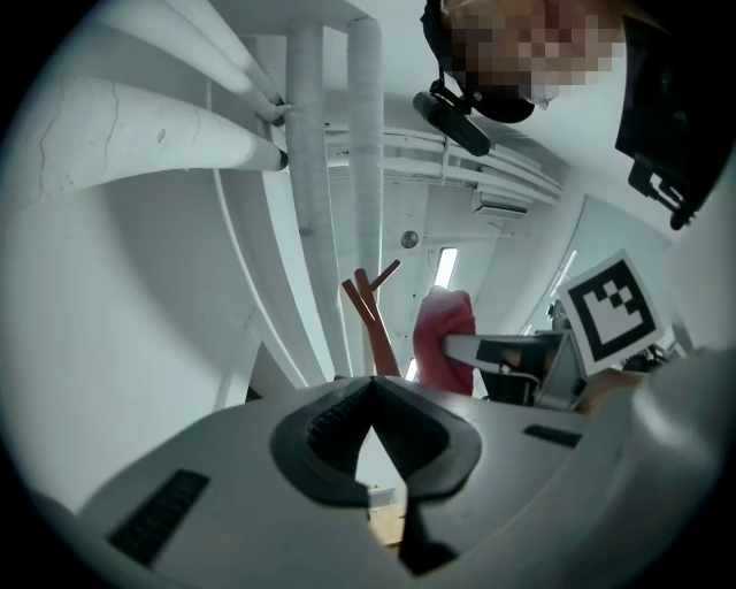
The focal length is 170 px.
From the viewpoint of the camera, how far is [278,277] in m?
0.74

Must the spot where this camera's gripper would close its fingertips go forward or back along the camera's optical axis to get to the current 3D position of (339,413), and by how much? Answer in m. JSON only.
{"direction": "back", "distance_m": 0.034}

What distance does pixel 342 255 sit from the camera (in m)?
2.05

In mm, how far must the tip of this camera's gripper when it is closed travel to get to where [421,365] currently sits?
97

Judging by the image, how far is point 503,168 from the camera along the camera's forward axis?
4.110ft

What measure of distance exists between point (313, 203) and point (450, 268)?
1.83 meters

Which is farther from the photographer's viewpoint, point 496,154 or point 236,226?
point 496,154

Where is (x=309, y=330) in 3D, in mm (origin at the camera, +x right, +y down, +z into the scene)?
(-367, 231, 1038)

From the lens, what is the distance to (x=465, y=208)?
203.4cm

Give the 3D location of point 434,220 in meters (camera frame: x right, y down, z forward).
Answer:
(0.842, -0.950, 2.066)

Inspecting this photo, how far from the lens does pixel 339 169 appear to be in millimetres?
1463

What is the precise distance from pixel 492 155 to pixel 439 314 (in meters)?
1.96

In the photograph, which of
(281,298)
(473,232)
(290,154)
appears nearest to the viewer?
(290,154)

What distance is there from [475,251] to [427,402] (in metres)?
3.05

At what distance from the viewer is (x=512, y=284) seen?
8.170 ft

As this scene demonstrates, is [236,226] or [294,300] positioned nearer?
[236,226]

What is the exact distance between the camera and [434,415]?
0.06 m

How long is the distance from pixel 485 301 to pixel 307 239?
11.908 feet

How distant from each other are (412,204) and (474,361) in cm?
213.7

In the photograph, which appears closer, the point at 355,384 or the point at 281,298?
the point at 355,384

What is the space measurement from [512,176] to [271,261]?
2.40 m

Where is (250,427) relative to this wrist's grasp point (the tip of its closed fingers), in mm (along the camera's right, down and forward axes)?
(-54, -2, -61)

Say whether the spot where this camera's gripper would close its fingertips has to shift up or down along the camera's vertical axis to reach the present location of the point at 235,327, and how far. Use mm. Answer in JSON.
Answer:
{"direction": "down", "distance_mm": 62}

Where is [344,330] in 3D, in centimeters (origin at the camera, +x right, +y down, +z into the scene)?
(-14.7, 22.3, 102.4)

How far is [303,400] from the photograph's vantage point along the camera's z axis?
7.4cm

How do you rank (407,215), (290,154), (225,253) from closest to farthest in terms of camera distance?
(290,154), (225,253), (407,215)

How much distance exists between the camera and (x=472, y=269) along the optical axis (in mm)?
2727
